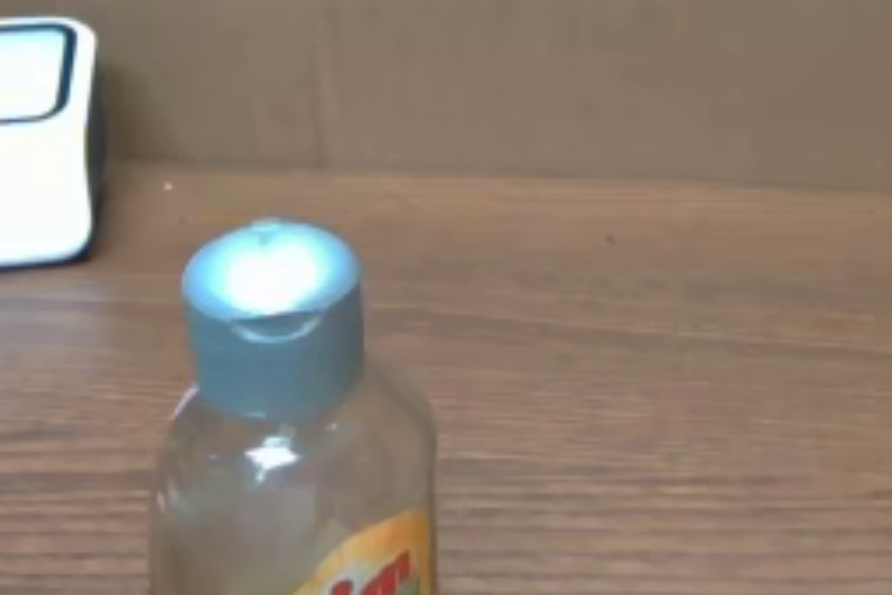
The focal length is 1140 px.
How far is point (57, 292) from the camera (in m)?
0.51
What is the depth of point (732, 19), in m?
0.58
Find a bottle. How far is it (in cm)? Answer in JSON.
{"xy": [295, 544], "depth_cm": 20.5}
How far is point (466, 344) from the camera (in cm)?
47.6
